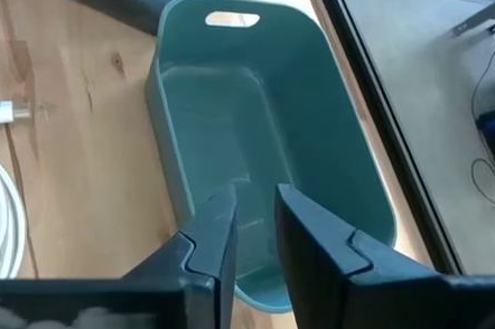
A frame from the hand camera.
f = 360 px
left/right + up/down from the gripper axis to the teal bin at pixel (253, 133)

right 11 millimetres, down 50 millimetres

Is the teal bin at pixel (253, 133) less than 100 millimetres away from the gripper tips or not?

no

